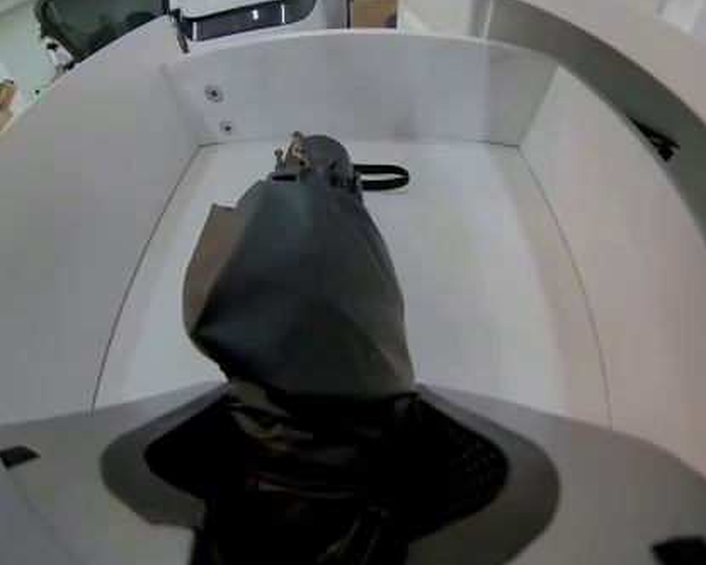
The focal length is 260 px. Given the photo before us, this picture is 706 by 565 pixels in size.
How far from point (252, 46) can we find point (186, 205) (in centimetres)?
12.3

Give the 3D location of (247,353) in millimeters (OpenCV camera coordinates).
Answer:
(-27, 19, 63)

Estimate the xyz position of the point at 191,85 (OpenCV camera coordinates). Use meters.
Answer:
(-0.119, -0.147, 0.138)

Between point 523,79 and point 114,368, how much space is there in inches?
13.11

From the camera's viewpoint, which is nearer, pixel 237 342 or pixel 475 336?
pixel 237 342

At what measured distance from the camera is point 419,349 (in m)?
0.12

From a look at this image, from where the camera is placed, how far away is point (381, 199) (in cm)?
16.2

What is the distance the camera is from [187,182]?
0.568 feet

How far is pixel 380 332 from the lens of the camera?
0.09 metres

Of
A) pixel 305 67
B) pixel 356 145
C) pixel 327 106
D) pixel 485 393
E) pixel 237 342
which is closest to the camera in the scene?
pixel 237 342

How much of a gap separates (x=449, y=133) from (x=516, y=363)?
169 mm

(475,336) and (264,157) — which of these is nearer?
(475,336)

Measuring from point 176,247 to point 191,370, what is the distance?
8.4 centimetres

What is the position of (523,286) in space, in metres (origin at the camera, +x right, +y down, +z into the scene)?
(0.099, 0.004, 0.137)

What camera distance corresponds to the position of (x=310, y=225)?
0.253ft

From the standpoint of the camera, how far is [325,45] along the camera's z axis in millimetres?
125

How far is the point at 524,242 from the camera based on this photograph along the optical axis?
149 mm

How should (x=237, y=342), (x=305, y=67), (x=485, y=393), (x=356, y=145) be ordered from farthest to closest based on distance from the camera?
(x=356, y=145)
(x=305, y=67)
(x=485, y=393)
(x=237, y=342)

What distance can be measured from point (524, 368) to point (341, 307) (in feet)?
0.36

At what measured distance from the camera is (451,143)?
0.607ft

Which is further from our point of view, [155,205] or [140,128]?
[155,205]

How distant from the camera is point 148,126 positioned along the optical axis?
0.13 meters
